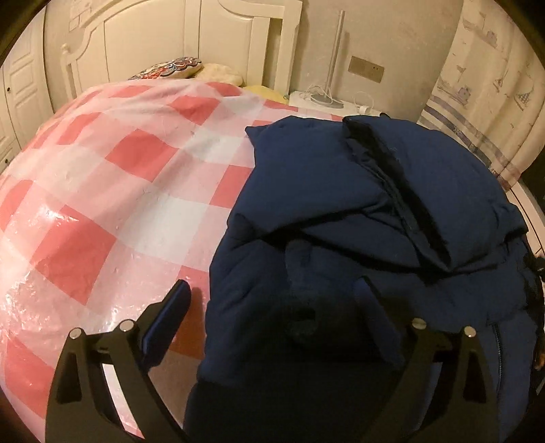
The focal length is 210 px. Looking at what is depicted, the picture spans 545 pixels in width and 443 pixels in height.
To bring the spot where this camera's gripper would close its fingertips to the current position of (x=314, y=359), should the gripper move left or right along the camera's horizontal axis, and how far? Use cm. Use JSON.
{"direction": "right", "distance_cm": 2.1}

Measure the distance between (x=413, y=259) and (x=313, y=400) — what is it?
0.091 m

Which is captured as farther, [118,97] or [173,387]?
[118,97]

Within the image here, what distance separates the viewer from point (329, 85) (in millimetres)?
806

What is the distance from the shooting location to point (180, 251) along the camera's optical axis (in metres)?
0.135

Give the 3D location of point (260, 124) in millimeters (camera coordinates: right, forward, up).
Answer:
(-15, 260, 134)

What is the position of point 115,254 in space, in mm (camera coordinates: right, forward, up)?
(-110, 117, -21)

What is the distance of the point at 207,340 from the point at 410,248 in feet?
0.393

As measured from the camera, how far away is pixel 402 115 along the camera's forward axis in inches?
33.23

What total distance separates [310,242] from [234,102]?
0.869 ft

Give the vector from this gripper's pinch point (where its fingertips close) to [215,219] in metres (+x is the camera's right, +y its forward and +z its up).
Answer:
(-0.043, 0.026, 0.039)

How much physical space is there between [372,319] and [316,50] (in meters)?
1.035

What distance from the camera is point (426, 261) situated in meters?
0.095

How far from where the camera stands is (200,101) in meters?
0.241

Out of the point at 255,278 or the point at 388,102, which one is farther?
the point at 388,102

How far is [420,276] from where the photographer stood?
0.101m

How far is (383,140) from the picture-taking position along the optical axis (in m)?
0.114

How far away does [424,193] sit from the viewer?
0.312 feet

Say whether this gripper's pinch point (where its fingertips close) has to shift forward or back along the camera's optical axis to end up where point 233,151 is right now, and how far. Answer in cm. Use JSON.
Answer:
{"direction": "forward", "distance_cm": 8.5}

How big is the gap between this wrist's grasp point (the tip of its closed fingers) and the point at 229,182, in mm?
98

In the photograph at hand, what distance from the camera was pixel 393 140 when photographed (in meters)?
0.115

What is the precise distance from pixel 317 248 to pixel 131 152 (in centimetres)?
18.5

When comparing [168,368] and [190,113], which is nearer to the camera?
[168,368]

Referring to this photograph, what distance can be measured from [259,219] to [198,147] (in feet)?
0.499

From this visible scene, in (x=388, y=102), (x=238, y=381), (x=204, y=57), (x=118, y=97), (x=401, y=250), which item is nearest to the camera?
(x=238, y=381)

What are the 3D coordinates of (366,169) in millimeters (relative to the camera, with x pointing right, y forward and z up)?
(56, 114, 33)

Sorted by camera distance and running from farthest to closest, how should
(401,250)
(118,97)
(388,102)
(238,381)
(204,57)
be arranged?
(388,102), (204,57), (118,97), (401,250), (238,381)
